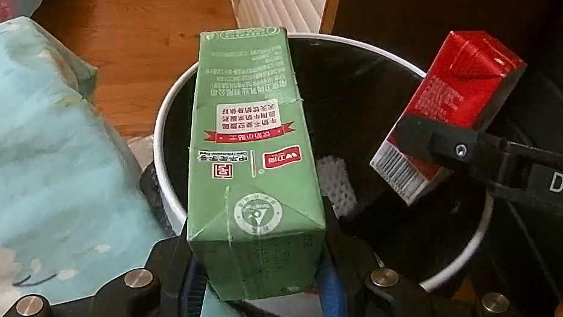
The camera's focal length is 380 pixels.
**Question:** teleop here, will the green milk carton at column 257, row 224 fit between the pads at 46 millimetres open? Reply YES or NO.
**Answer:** YES

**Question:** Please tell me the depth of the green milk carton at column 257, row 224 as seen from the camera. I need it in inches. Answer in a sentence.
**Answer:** Seen from the camera, the green milk carton at column 257, row 224 lies at a depth of 3.3 inches.

